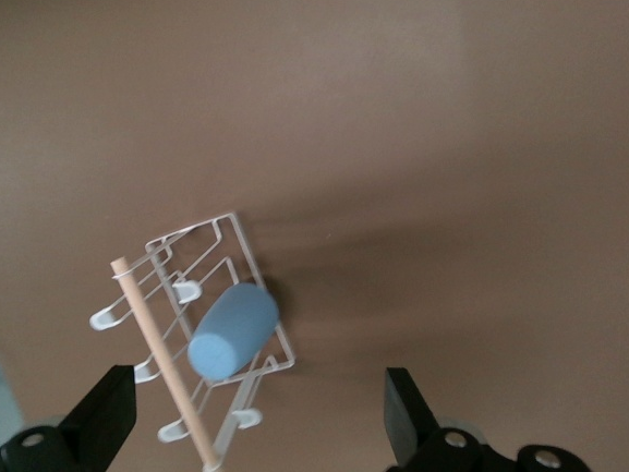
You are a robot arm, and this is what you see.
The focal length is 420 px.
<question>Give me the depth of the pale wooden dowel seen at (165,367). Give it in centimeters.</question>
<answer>41.0</answer>
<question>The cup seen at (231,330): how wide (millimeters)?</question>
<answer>69</answer>
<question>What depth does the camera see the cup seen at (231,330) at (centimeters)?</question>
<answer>42.9</answer>
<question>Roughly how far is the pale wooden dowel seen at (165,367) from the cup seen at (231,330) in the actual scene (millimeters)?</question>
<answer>72</answer>
